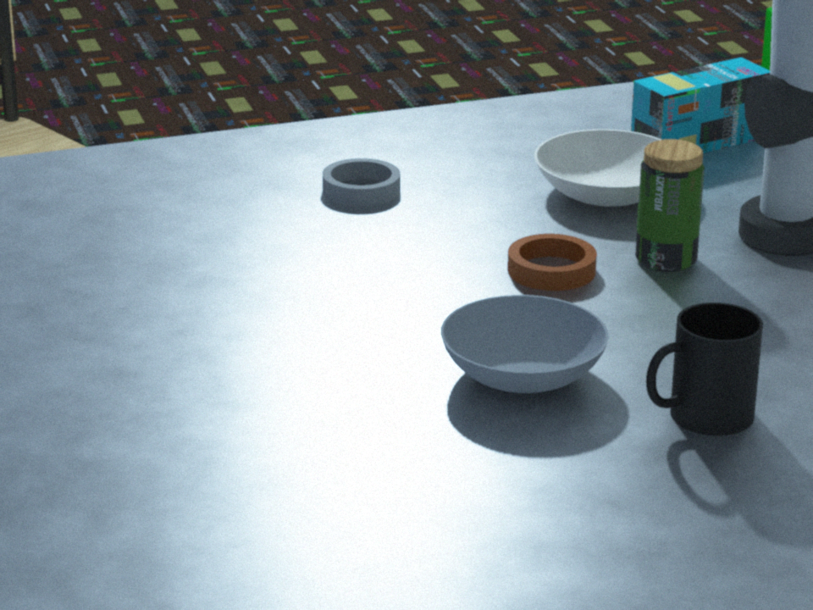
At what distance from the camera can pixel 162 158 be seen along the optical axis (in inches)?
104.19

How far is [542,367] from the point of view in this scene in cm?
214.5

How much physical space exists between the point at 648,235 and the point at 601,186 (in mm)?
136

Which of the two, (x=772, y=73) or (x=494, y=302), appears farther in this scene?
(x=772, y=73)

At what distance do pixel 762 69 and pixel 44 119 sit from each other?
9.327ft

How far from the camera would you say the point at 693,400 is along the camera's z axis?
2.021m

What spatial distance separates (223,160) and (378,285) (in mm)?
413

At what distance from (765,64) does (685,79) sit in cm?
165.4

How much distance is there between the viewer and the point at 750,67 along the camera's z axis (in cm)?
269.2

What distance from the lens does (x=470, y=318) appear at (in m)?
2.175

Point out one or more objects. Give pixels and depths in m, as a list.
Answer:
- jar [670,205]: 2.313 m
- bowl [523,341]: 2.183 m

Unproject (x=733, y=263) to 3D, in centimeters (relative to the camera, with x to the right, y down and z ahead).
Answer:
(37.8, -4.7, 237.7)

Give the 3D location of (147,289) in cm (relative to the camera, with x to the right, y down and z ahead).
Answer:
(-29.0, -1.8, 231.1)

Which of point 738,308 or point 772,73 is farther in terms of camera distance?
point 772,73

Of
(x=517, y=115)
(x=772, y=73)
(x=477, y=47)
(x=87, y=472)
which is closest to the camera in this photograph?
(x=87, y=472)

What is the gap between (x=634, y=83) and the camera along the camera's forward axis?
2.646m

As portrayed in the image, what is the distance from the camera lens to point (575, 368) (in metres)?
2.056

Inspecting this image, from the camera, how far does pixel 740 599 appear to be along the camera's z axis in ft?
5.844
